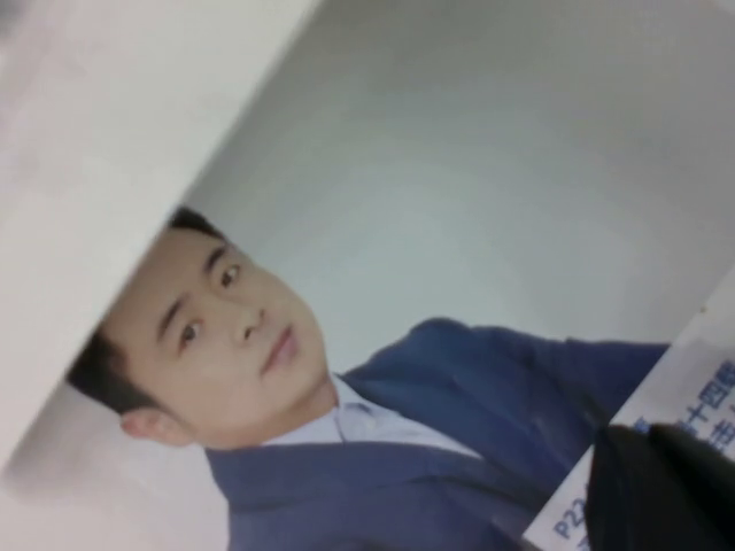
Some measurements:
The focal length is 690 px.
Question: Identify the one closer to the camera: the point at (625,53) or the point at (306,460). Tell me briefly.
Answer: The point at (625,53) is in front.

Question: More than 0.24 metres between the camera and the point at (355,442)?
Answer: nope

Question: Tell me how far into the scene the point at (314,136) sits, measured from the camera. I need it in m. Tell me briefly.
Answer: Close to 0.152 metres.

Question: Distance of the point at (245,133) relative to the point at (355,442)? I need it in m. Tell me briefly.
Answer: Around 0.074 metres, point to point.

Question: Camera distance of the point at (401,261)? I need it in m. Tell me briefly.
Answer: About 0.152 metres from the camera.

Question: Quick one: depth of the point at (245,133)? I need it in m. Tell me briefly.
Answer: I'd say 0.154 metres.

